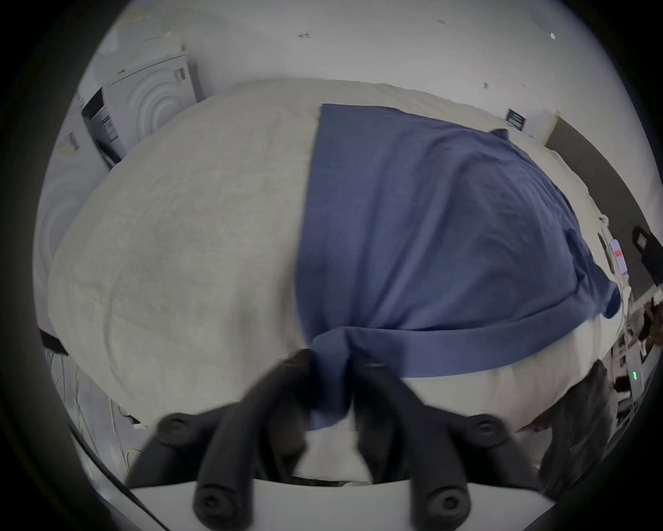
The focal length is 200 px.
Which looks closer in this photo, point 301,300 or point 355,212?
point 301,300

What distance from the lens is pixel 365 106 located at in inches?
12.99

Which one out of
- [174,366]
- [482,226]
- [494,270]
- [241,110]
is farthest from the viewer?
[241,110]

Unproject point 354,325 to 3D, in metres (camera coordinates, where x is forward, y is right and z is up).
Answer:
(0.143, 0.017, -0.044)

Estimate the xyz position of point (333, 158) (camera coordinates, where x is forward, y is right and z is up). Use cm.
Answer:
(20.9, 0.1, 12.8)

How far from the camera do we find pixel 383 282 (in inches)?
6.26

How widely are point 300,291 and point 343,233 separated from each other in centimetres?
6.8

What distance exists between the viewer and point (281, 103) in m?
0.34

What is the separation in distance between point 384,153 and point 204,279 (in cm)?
24.2

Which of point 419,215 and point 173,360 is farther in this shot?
point 419,215

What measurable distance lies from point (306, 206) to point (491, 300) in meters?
0.21

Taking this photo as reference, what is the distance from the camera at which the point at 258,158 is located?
21.0 centimetres

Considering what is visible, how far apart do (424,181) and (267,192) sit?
17.4 centimetres

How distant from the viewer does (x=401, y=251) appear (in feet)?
0.56

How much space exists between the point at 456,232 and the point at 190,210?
0.949 feet

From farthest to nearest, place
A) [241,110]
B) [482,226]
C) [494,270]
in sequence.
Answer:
[241,110]
[482,226]
[494,270]

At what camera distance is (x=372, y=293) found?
15.5 centimetres

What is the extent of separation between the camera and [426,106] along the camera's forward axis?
407mm

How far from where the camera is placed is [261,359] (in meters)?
0.11

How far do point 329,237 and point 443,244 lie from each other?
11.6cm

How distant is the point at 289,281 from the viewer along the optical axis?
0.14 m

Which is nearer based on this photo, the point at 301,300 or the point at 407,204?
the point at 301,300

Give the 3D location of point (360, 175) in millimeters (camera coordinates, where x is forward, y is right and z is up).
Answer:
(192, 30, 96)
